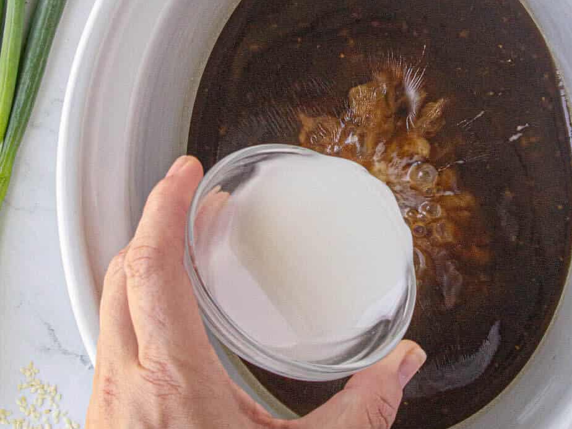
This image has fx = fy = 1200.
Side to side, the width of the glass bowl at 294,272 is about 8.4 centimeters.
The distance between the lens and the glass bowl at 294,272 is 44.0 centimeters.
